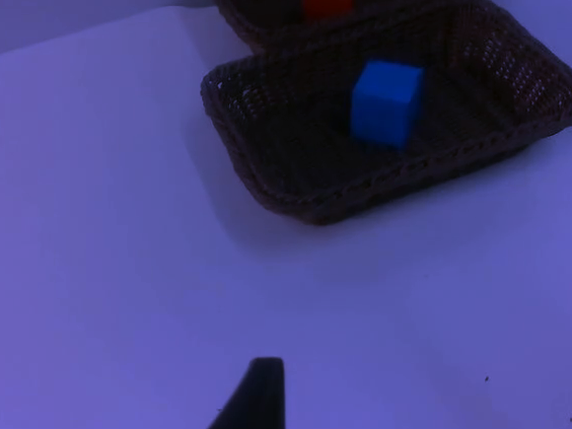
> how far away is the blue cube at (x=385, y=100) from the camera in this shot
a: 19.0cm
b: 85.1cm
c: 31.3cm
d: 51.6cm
d: 51.6cm
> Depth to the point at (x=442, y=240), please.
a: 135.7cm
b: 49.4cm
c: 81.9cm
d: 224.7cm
b: 49.4cm
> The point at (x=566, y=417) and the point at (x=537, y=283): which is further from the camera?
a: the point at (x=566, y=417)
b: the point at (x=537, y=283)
b: the point at (x=537, y=283)
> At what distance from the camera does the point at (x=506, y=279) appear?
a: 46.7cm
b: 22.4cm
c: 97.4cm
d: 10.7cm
a: 46.7cm
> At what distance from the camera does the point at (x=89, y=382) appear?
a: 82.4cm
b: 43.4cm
b: 43.4cm
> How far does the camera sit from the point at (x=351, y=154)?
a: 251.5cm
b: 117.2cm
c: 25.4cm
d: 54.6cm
d: 54.6cm
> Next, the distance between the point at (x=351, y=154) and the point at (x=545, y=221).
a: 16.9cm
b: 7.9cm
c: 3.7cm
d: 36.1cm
a: 16.9cm
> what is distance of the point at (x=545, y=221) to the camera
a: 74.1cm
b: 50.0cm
b: 50.0cm
